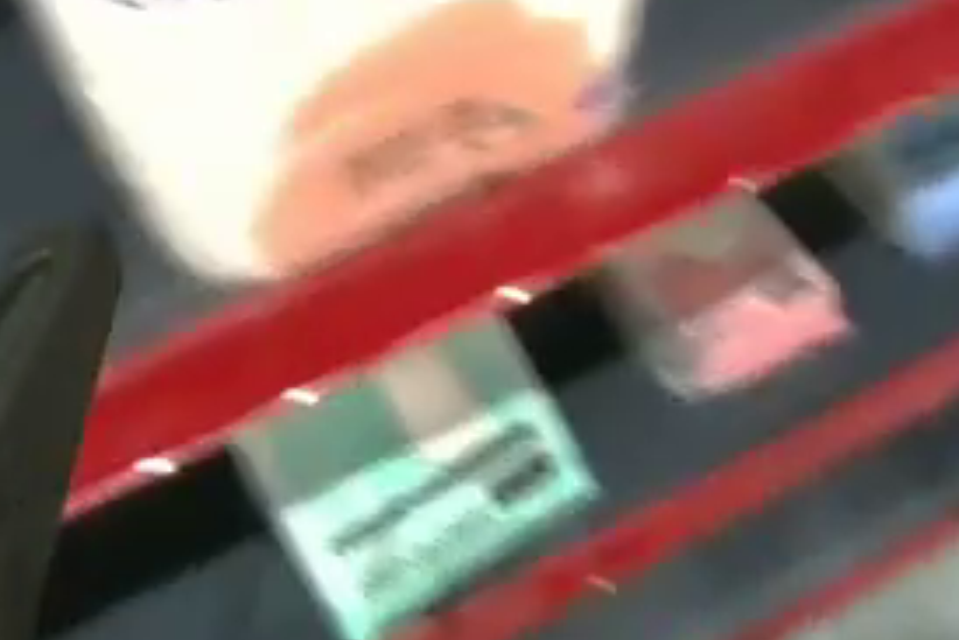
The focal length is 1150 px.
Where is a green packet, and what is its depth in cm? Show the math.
Position in the image: (418, 470)
Opposite edges: (285, 548), (541, 388)
Apparent span = sqrt((541 - 285)**2 + (548 - 388)**2) = 302 px
Physical span ~ 17.3 cm
Depth = focal length * physical span / apparent span = 1150 * 17.3 / 302 = 65.9 cm
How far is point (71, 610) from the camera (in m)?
0.67
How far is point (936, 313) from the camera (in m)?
0.78
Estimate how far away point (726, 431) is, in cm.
73.1
